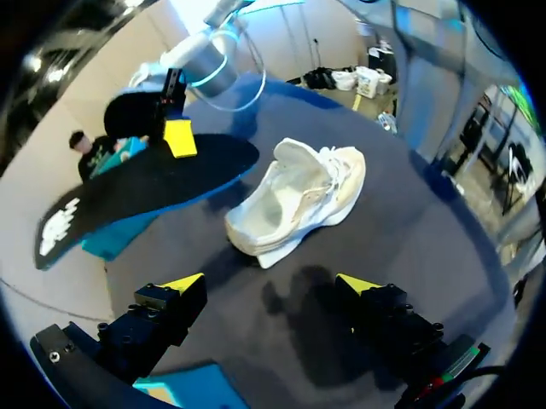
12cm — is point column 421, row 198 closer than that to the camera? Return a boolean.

False

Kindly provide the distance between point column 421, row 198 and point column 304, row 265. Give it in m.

The distance is about 0.285m.

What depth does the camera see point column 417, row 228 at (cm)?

Roughly 26.3cm.

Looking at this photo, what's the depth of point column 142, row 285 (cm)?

35.2cm or so.

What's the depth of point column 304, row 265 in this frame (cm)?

Its depth is about 29.7cm.

